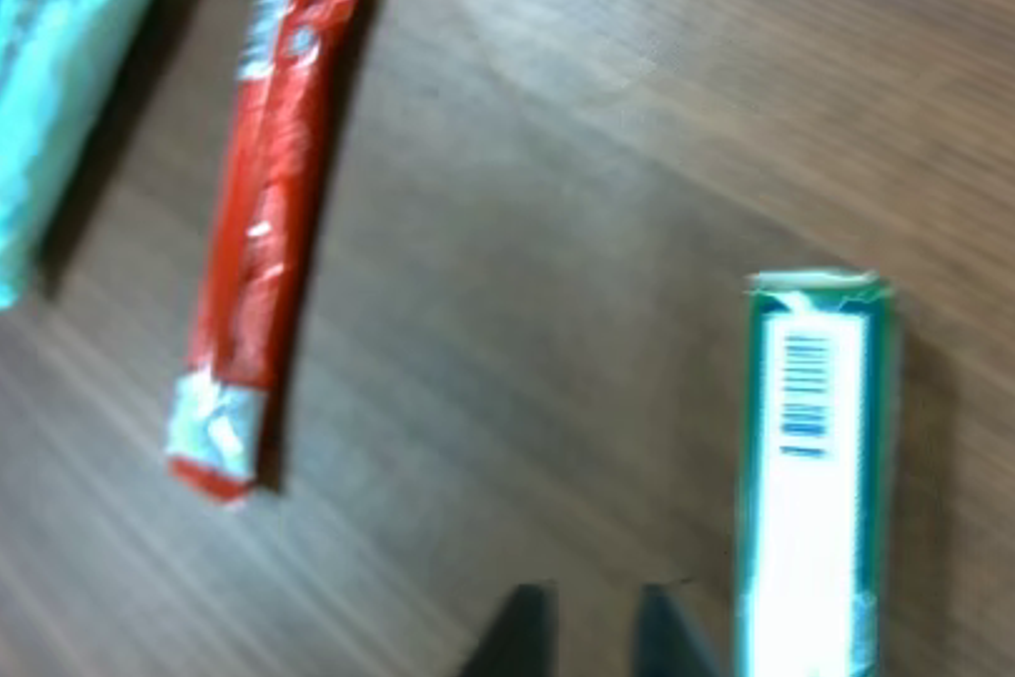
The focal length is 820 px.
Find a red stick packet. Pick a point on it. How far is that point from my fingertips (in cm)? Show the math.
Where the fingertips would meet: pixel (589, 622), depth ≈ 9.5 cm
Red stick packet: pixel (229, 387), depth ≈ 21.9 cm
Ahead = object depth - fingertip depth = 21.9 - 9.5 = 12.4 cm
Right of the fingertips ≈ -9.8 cm
Down from the fingertips ≈ -1.8 cm
Total distance = sqrt(ahead^2 + right^2 + down^2) = sqrt(12.4^2 + (-9.8)^2 + (-1.8)^2) = 15.9 cm
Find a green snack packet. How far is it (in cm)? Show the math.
Pixel: (825, 347)
Edge pixels: (741, 519), (886, 527)
Size in the image = sqrt((886 - 741)^2 + (527 - 519)^2) = 145 px
Physical size ≈ 2.5 cm
Distance from the camera = focal length * physical size / size in the image = 820 * 2.5 / 145 = 14.1 cm
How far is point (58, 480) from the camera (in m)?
0.254
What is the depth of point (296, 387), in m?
0.224
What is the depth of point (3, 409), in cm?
26.3
